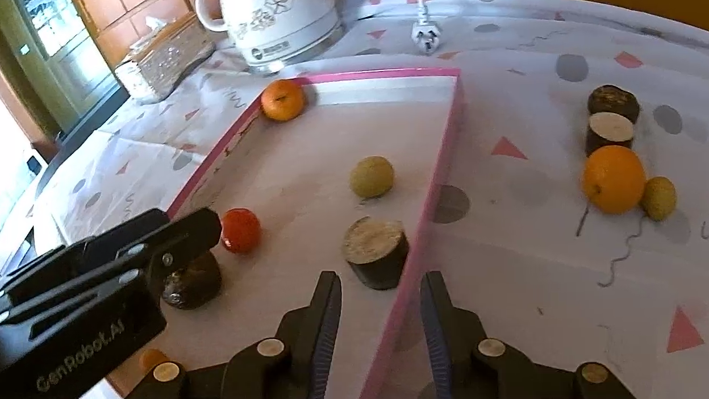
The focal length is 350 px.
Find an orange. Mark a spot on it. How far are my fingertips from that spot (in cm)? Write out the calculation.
Where the fingertips would meet: pixel (381, 283), depth ≈ 12.9 cm
Orange: pixel (284, 99), depth ≈ 30.0 cm
Ahead = object depth - fingertip depth = 30.0 - 12.9 = 17.1 cm
Right of the fingertips ≈ -8.5 cm
Down from the fingertips ≈ -11.6 cm
Straight-line distance = sqrt(ahead^2 + right^2 + down^2) = sqrt(17.1^2 + (-8.5)^2 + (-11.6)^2) = 22.3 cm
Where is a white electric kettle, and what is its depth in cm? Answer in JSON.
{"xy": [273, 7], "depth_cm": 36.7}
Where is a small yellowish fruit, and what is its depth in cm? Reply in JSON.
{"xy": [657, 197], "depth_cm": 16.2}
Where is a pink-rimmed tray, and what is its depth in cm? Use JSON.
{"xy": [438, 154], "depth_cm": 19.6}
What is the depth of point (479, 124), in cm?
25.5
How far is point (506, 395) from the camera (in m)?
0.061
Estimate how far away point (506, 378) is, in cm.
6.6
